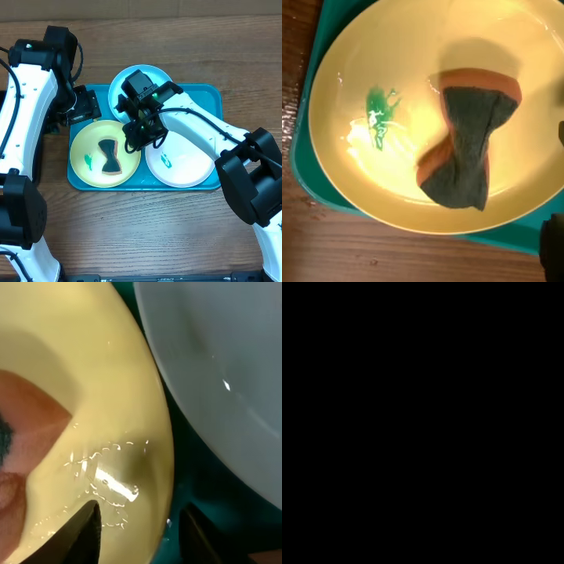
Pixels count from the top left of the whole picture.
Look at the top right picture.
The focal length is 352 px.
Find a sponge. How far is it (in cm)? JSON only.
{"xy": [466, 152], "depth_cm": 21.8}
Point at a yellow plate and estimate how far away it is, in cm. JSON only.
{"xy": [547, 50], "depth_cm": 21.9}
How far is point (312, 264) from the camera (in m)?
0.31
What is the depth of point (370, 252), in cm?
30.6
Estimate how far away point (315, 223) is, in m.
0.29
